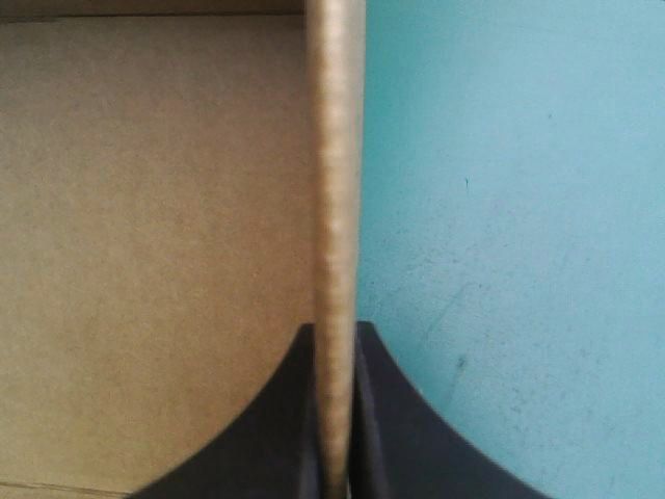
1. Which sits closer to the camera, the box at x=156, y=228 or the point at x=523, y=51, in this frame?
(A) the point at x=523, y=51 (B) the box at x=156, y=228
(B) the box at x=156, y=228
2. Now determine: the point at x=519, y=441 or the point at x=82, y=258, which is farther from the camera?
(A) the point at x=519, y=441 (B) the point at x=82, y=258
(A) the point at x=519, y=441
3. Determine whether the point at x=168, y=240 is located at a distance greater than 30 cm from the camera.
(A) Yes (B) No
(B) No
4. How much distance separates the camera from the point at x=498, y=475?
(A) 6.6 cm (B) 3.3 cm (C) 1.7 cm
(A) 6.6 cm
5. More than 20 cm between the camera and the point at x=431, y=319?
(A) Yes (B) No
(A) Yes
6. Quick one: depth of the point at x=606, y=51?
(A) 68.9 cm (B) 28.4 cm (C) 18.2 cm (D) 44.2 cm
(D) 44.2 cm
